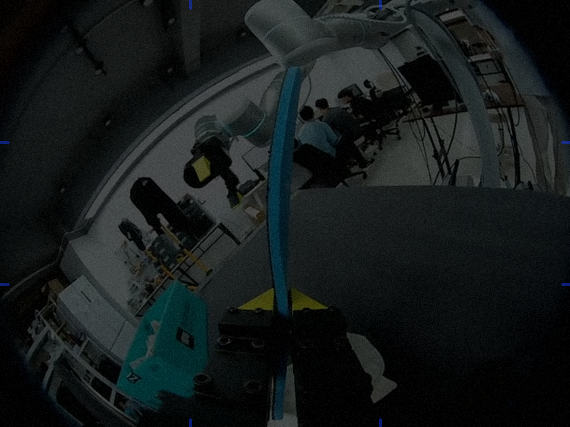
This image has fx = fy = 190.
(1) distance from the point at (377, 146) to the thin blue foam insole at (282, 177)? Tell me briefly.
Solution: About 3380mm.
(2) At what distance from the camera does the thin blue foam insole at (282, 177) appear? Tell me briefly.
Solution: The depth is 78mm.
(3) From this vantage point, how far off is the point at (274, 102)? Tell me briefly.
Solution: 510mm or so.
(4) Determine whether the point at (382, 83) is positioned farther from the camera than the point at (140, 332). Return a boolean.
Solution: True
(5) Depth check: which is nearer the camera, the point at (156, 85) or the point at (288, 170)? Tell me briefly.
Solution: The point at (288, 170), by the look of it.
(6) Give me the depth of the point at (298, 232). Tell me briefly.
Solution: About 621mm from the camera.
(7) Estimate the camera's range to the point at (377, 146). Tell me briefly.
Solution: I'd estimate 2787mm.
